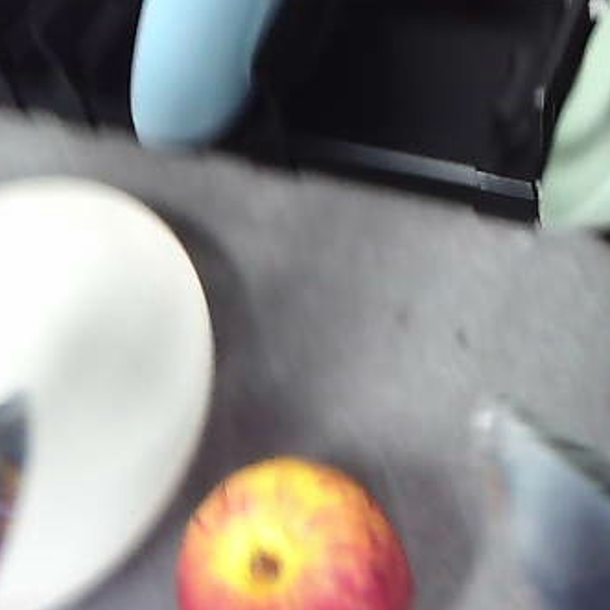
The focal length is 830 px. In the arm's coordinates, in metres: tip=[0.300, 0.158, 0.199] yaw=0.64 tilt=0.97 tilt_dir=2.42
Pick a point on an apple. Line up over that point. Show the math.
Apple: pixel (295, 559)
Going straight down, the gripper lands at: (380, 581)
Offset right in the picture ~ -0.023 m
Offset up in the picture ~ 0.006 m
Picture right, in the arm's axes = (cos(yaw), sin(yaw)) = (cos(0.64), sin(0.64)) = (0.802, 0.597)
Picture up, in the arm's axes = (-sin(yaw), cos(yaw)) = (-0.597, 0.802)
Move = offset right * picture right + offset up * picture up = -0.023 * (0.802, 0.597) + 0.006 * (-0.597, 0.802) = (-0.022, -0.009) m
Goal = tip + move = (0.300, 0.158) + (-0.022, -0.009) = (0.278, 0.149) m
Length of the move = sqrt((-0.022)**2 + (-0.009)**2) = 0.024 m
Already lined up (within 0.02 m)? 0.024 >= 0.02, so no
